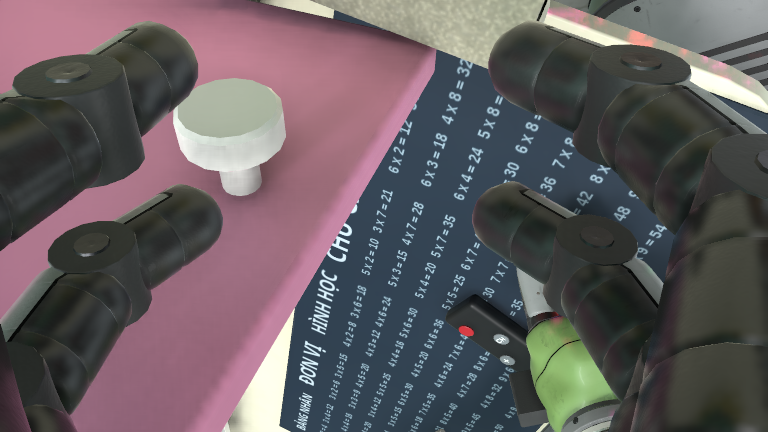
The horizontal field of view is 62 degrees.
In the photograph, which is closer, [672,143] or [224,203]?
[672,143]

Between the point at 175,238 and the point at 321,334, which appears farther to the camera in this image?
the point at 321,334

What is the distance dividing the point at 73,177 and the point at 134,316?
0.043 meters

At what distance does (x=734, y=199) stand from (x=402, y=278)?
20.21 inches

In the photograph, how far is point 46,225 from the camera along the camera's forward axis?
18.3 cm

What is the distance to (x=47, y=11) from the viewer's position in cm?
26.6

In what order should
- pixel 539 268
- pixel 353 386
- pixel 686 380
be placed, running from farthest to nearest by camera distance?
pixel 353 386 → pixel 539 268 → pixel 686 380

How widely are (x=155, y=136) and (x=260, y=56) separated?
0.057 meters

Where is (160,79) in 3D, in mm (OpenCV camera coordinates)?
(-38, -23, 109)

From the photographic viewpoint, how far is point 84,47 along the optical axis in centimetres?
24.8

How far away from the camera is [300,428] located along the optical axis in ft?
3.007

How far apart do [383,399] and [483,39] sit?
594mm

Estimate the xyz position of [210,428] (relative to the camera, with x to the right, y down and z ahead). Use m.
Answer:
(-0.041, 0.050, 0.149)

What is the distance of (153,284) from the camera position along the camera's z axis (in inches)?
5.12

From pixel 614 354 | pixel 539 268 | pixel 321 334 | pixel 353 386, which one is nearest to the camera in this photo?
pixel 614 354

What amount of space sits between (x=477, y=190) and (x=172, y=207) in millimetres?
360

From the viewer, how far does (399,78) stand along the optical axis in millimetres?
238

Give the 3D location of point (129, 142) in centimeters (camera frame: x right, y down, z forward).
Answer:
(-4.1, -1.2, 10.3)

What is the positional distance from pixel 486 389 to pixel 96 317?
1.944 ft

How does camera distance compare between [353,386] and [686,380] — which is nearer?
[686,380]

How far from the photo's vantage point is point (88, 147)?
94mm

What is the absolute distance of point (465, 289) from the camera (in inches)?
22.05

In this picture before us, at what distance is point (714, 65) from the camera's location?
36.0 cm
